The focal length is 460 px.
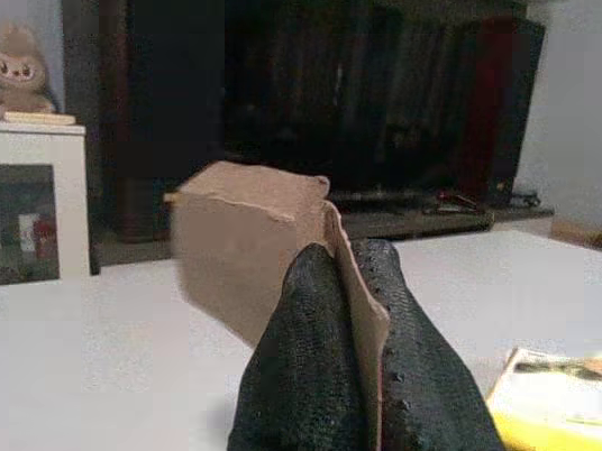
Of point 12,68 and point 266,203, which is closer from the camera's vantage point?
point 266,203

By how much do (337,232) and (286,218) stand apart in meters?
0.018

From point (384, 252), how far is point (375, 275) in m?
0.011

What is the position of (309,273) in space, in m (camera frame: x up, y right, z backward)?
(-0.009, 0.001, -0.082)

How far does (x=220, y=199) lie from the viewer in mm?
135

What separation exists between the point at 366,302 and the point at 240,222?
0.219ft

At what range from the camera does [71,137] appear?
2.949 ft

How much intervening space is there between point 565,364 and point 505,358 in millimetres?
96

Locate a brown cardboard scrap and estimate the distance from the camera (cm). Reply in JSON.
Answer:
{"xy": [238, 239], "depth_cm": 13.2}

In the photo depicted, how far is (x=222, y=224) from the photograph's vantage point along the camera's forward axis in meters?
0.136

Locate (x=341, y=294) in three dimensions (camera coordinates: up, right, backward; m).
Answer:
(-0.012, 0.007, -0.079)

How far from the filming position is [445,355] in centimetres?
6.7

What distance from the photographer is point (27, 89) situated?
3.687ft

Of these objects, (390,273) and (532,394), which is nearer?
(390,273)

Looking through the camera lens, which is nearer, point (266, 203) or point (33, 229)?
point (266, 203)

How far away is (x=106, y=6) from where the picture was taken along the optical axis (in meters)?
1.000

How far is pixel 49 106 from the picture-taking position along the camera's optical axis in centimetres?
114.8

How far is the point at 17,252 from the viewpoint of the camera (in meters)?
0.942
